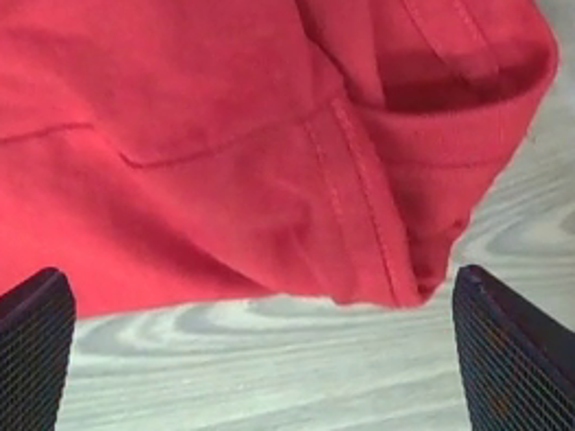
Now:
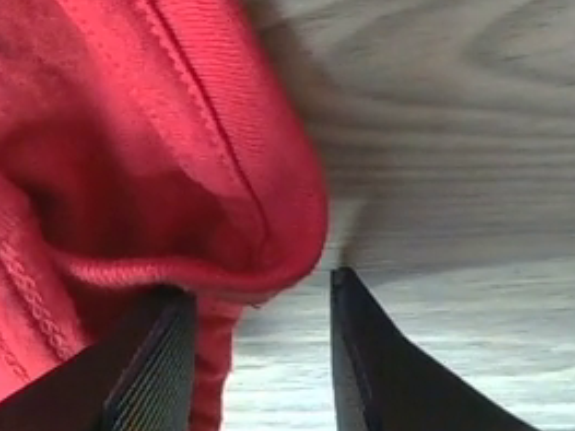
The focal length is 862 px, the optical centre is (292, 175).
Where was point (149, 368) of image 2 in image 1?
on the gripper
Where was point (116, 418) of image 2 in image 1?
on the gripper
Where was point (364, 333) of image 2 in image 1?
on the gripper
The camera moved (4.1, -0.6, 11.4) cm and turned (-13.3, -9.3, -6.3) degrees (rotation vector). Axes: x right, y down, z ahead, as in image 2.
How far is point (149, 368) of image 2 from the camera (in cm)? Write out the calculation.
Match in image 1: it moves with the camera, so can't triangulate
Estimated depth ≈ 10.2 cm
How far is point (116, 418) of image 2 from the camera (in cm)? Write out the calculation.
Match in image 1: it moves with the camera, so can't triangulate
Estimated depth ≈ 8.5 cm
